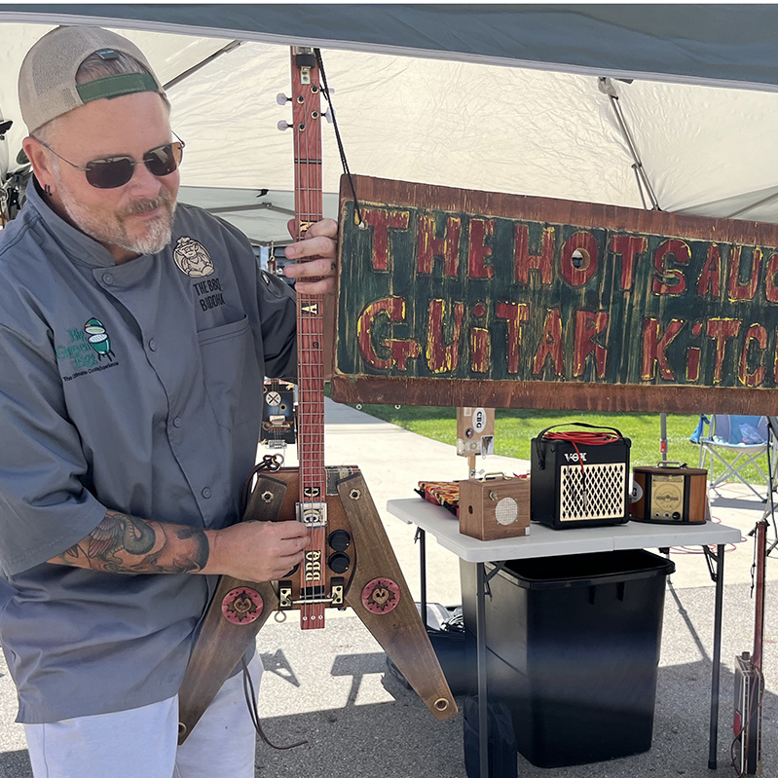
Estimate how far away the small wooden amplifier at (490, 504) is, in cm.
278.7
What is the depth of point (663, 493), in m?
3.107
